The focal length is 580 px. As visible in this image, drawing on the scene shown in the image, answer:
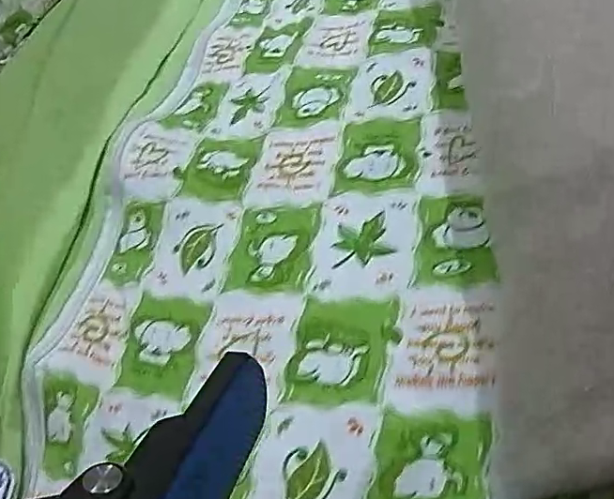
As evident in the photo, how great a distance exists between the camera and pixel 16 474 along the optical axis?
234 millimetres

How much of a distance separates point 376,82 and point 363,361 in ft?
0.525

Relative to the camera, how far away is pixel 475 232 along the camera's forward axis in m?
0.233

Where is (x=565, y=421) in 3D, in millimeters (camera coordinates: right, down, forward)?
(74, 53, 154)

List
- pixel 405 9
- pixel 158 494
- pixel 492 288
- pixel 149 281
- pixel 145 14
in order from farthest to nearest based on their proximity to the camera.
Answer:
pixel 145 14 → pixel 405 9 → pixel 149 281 → pixel 492 288 → pixel 158 494

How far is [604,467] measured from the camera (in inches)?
5.73

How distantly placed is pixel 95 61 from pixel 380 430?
0.361 meters

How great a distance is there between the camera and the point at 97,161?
0.344 metres

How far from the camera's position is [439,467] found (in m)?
0.186

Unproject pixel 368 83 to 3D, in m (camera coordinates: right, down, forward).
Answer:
(0.032, -0.091, 0.307)

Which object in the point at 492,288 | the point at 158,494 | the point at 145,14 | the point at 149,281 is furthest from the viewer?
the point at 145,14

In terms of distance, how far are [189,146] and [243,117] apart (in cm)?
3.6

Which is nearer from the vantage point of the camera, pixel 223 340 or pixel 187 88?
pixel 223 340

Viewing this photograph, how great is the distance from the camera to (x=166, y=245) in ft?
0.924

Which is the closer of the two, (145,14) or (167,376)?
(167,376)

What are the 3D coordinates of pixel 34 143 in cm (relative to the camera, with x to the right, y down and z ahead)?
(-20.1, -7.0, 38.3)

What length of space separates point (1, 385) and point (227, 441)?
0.706 ft

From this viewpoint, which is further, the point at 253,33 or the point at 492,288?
the point at 253,33

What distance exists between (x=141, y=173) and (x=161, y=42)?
148 mm

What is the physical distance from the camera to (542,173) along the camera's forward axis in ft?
0.607

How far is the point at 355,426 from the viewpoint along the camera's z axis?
0.669ft

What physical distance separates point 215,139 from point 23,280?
13.7cm

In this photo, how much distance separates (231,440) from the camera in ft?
0.342
